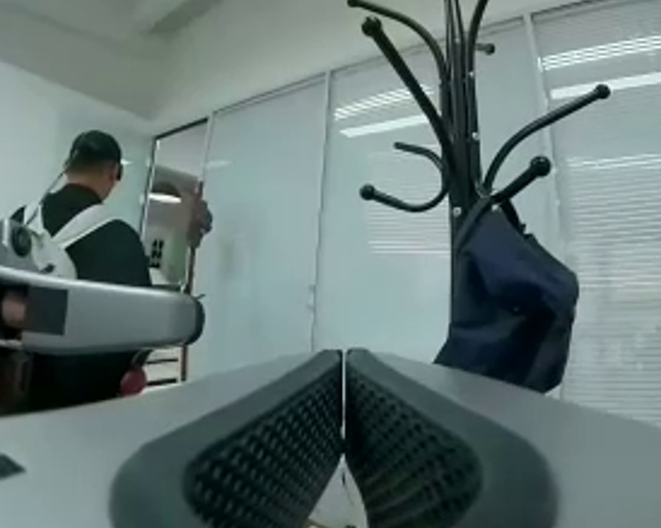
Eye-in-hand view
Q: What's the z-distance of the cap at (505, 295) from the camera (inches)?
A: 12.0 in
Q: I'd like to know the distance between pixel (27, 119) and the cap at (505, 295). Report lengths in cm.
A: 322.9 cm
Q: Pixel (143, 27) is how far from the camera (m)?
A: 2.651 m
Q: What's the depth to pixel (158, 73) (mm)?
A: 2935 mm
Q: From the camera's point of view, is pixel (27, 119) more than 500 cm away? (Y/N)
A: N
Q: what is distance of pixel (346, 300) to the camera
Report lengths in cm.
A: 168.2 cm
